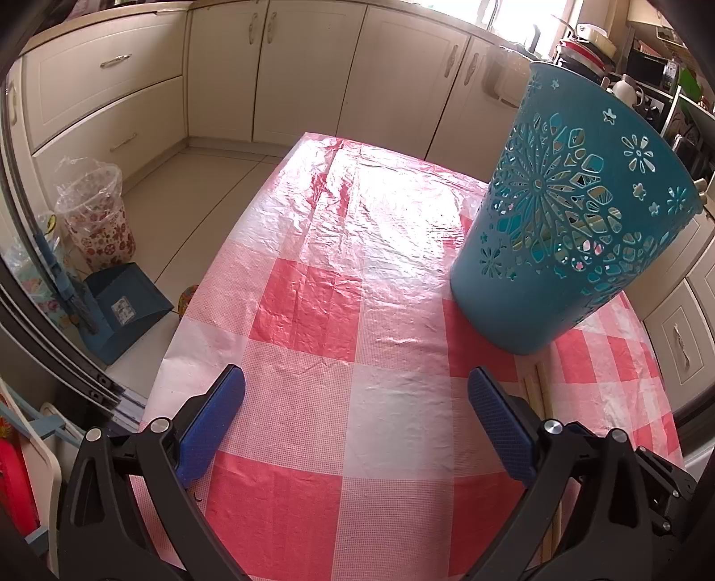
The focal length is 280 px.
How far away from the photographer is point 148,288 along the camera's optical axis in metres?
0.56

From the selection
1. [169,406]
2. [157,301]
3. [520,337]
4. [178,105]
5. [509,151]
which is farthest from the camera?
[178,105]

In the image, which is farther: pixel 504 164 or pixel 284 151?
pixel 284 151

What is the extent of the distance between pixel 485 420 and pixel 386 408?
0.05 m

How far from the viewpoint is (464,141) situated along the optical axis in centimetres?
89.8

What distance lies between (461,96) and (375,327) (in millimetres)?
1019

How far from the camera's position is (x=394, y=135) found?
941 millimetres

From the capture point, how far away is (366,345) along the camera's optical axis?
0.14m

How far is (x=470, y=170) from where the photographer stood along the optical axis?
988 mm

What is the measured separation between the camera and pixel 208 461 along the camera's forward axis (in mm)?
71

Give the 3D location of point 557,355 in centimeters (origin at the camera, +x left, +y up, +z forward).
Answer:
(-16.0, -5.2, 17.0)

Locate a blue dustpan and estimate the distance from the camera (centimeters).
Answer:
(120, 308), 50.0 centimeters

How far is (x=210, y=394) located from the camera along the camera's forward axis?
84 millimetres

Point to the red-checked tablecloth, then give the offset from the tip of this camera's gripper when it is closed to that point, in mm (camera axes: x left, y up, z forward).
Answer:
[339,250], offset (10, 60, 50)

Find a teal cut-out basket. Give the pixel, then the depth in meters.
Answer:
[567,232], 0.095 meters

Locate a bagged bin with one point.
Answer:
[94,218]

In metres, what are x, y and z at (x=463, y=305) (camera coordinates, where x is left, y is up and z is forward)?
(-0.071, -0.010, 0.173)

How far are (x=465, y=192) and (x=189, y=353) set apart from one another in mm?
313

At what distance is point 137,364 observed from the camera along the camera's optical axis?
0.47 m

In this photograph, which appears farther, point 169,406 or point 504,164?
point 504,164

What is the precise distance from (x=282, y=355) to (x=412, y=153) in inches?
42.11
